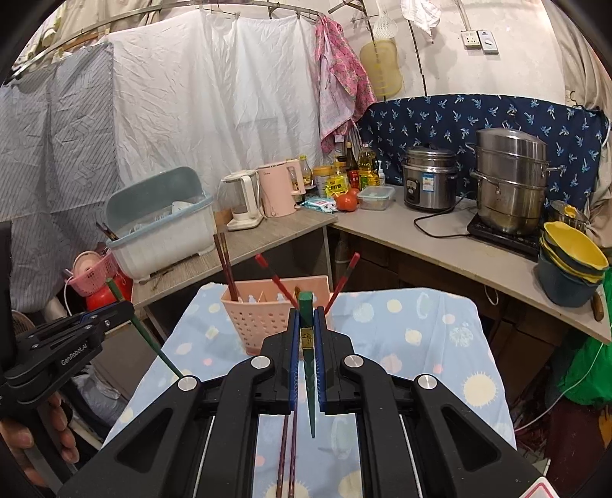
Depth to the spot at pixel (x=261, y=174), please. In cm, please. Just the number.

95.3

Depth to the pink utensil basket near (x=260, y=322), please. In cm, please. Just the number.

39.7

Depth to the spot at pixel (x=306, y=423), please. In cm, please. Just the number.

30.9

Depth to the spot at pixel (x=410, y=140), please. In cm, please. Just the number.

109.5

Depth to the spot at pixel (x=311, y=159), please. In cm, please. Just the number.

123.5

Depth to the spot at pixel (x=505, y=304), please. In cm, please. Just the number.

54.9

